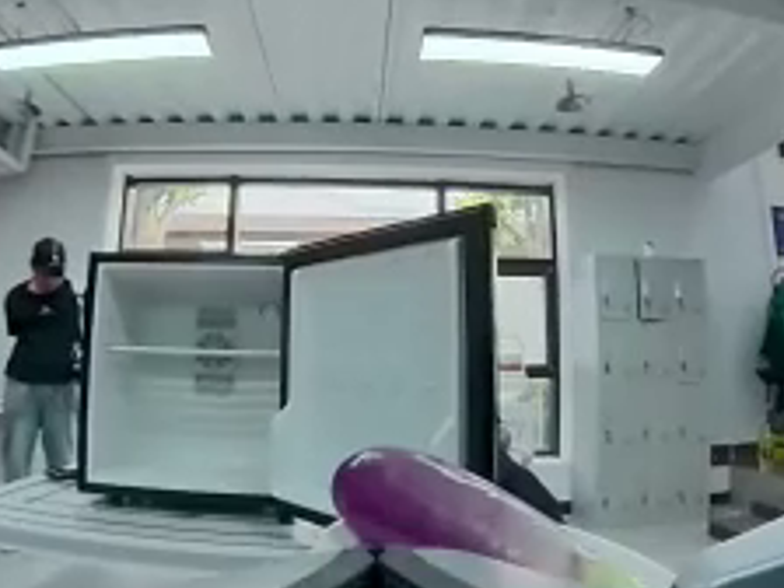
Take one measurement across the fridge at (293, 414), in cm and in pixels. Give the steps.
Actual size ≈ 47.6 cm
Opposite edges: (274, 257), (306, 517)
Size in the image = √((306 - 274)² + (517 - 257)²) = 262 px
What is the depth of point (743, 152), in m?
3.387
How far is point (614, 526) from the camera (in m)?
3.270
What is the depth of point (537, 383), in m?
3.767
